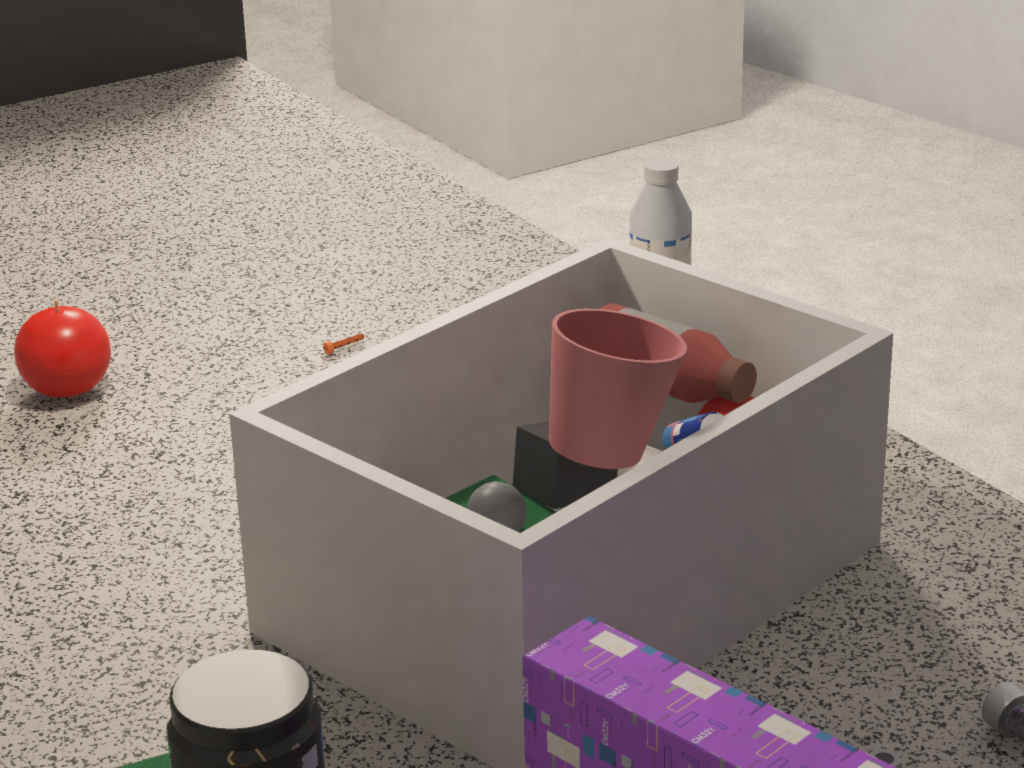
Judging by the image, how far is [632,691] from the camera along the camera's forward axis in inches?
43.08

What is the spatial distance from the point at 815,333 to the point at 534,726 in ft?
1.553

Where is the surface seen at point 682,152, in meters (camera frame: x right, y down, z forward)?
(0.344, -0.467, 4.295)

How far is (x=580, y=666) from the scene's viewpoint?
111.5cm

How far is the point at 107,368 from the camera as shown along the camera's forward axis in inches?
70.26

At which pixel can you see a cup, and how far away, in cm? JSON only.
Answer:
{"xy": [607, 388], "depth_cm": 137.2}

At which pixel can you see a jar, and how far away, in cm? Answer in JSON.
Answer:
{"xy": [245, 714], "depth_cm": 114.3}

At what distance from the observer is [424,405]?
1.512m

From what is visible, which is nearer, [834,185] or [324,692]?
[324,692]

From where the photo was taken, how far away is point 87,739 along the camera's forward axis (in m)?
1.360

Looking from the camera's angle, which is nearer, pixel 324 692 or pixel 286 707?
pixel 286 707

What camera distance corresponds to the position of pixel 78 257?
2054 mm

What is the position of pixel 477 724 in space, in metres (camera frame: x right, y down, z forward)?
(-0.021, 0.211, 1.320)

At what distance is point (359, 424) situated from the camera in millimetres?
1467

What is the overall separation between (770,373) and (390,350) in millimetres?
285

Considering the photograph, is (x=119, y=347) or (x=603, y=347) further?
(x=119, y=347)

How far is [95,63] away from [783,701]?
4.663ft

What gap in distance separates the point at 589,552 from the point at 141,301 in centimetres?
80.1

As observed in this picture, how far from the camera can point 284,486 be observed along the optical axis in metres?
1.375
